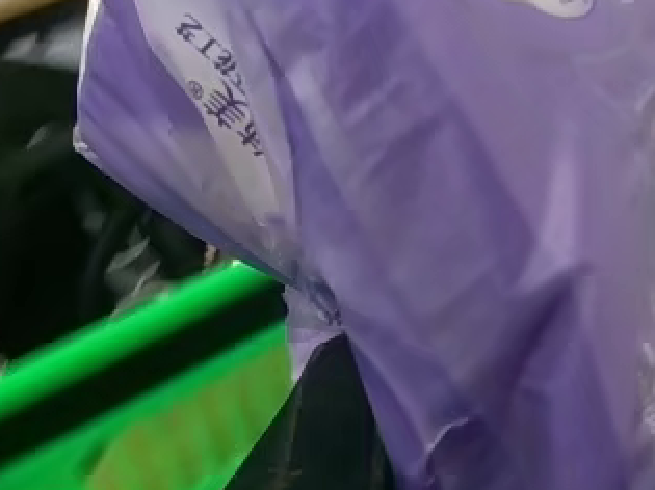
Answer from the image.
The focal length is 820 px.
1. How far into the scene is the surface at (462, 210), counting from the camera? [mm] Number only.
64
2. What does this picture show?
A close-up of a shiny, wrinkled purple package with dark printed characters, next to a bright green object against a dark background.
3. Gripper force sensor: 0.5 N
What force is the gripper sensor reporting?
The gripper force sensor reads 0.5 N.
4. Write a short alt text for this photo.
Crinkled purple packaging beside bright green object
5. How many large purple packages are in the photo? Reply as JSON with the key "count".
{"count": 1}
